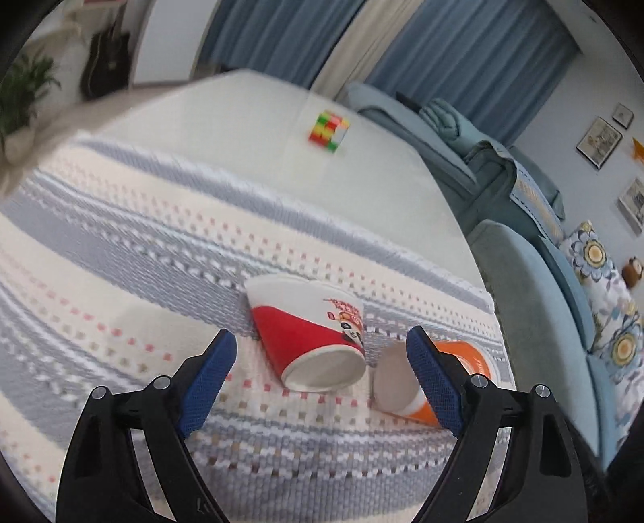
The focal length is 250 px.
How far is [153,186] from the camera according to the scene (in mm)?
191

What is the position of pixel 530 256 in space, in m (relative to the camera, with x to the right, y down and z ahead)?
(0.851, -0.040, 0.750)

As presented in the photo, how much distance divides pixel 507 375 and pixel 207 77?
2387 mm

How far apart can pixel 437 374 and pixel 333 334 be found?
70mm

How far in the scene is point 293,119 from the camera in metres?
0.45

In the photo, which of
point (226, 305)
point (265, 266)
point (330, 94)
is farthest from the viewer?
point (330, 94)

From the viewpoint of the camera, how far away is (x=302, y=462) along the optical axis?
0.12 m

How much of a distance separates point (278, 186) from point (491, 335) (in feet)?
1.21

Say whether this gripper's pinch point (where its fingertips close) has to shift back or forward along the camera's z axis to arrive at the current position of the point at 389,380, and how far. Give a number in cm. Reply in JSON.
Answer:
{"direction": "forward", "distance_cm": 2.6}

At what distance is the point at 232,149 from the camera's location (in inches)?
11.28

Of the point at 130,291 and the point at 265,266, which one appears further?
the point at 265,266

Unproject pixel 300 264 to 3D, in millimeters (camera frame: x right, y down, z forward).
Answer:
(-19, -1, 220)

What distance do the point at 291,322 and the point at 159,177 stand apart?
20.0cm

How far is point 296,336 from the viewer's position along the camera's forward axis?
5.37 inches

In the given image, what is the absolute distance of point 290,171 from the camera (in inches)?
12.28

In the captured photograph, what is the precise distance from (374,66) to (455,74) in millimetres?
669

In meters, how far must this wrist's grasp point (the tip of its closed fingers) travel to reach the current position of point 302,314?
0.02

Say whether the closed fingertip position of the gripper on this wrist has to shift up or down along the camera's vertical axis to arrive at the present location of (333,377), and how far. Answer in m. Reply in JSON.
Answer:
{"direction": "down", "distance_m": 0.035}

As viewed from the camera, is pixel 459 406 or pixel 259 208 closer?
pixel 459 406

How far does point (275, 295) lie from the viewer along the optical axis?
0.528ft

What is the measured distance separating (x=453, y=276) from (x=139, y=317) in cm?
39.1

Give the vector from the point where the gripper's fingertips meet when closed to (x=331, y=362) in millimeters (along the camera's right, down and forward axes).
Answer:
(6, 20, 5)

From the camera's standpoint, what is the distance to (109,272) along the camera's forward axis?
0.420ft

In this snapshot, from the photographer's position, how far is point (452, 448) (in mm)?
161

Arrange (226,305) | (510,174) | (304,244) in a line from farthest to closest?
(510,174) > (304,244) > (226,305)

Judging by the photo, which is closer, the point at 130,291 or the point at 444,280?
the point at 130,291

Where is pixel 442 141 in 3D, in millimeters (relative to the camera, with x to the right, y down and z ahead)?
(653, -678, 1114)
